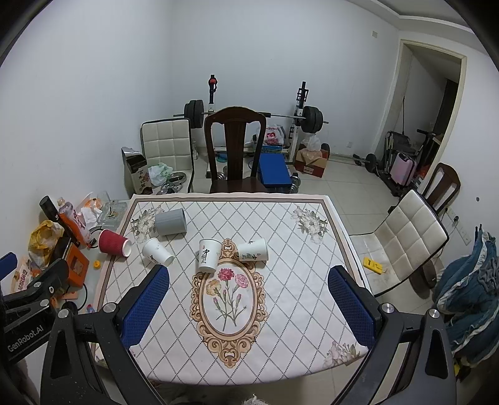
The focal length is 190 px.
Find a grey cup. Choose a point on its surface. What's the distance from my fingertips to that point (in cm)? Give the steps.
Where the fingertips would meet: at (249, 264), depth ≈ 12.9 cm
Grey cup: at (170, 222), depth ≈ 61.3 cm
Ahead = object depth - fingertip depth = 61.3 - 12.9 = 48.4 cm
Right of the fingertips ≈ -26.2 cm
Down from the fingertips ≈ 0.2 cm
Straight-line distance = √(ahead² + right² + down²) = √(48.4² + (-26.2)² + 0.2²) = 55.0 cm
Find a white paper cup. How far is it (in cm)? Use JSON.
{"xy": [153, 249], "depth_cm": 53.8}
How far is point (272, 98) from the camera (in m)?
2.10
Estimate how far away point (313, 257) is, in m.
0.63
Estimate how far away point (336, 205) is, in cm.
196.4
